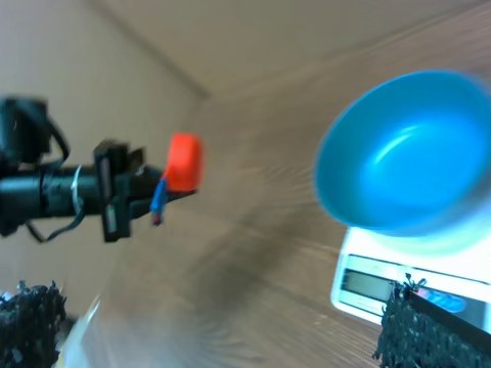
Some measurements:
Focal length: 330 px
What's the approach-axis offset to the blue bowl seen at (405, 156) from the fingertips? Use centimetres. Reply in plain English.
Estimated 26.8 centimetres.
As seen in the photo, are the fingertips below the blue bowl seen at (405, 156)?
Yes.
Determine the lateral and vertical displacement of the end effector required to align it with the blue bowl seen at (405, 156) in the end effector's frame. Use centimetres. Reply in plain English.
Aligning the claw with the blue bowl seen at (405, 156) in gripper coordinates takes 19.3 centimetres to the right and 5.2 centimetres down.
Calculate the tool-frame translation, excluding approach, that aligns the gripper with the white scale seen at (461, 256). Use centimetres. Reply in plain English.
Move 20.7 centimetres to the right and 10.9 centimetres down.
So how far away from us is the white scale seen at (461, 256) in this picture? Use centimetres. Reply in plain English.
Somewhere near 29.1 centimetres.
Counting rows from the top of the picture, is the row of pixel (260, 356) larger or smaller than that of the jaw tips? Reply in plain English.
The row number is larger for pixel (260, 356).
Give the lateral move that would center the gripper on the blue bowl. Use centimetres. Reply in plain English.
19.3 centimetres to the right, approximately.
